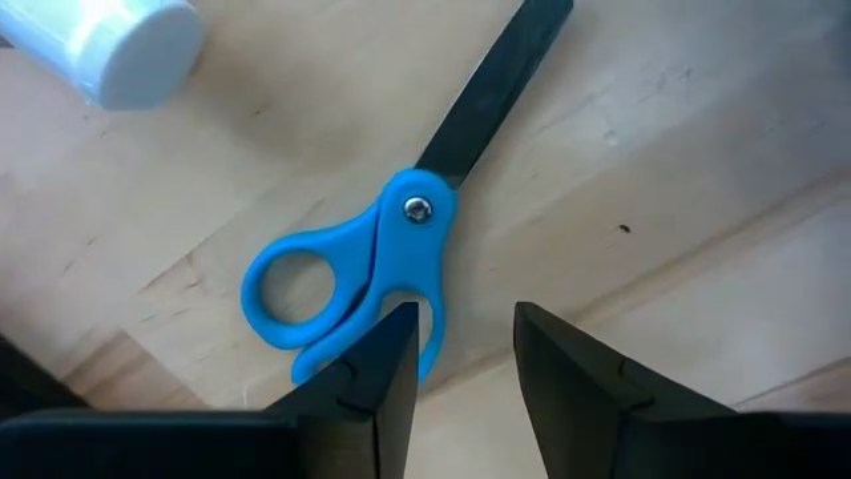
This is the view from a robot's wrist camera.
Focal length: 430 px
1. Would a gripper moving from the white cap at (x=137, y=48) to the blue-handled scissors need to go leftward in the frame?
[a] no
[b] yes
a
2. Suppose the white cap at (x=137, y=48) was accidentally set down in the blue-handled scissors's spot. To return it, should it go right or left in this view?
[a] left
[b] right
a
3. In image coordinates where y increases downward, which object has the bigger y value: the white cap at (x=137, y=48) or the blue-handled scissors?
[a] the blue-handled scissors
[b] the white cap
a
